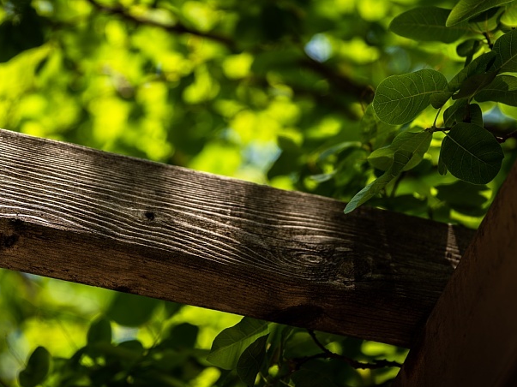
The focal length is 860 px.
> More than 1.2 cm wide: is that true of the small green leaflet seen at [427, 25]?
yes
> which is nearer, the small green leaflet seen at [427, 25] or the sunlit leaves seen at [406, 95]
the sunlit leaves
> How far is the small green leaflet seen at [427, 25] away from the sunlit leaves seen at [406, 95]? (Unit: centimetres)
~11.1 cm
